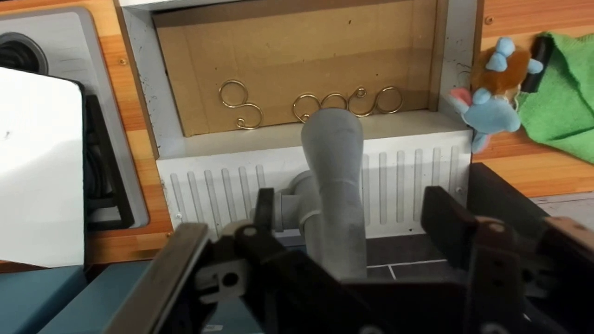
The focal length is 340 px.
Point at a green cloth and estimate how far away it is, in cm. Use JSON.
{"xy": [555, 110], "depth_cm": 31.1}
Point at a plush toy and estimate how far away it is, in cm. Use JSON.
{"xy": [504, 64], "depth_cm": 26.3}
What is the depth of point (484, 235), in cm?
11.9
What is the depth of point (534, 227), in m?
0.252
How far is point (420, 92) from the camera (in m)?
0.401
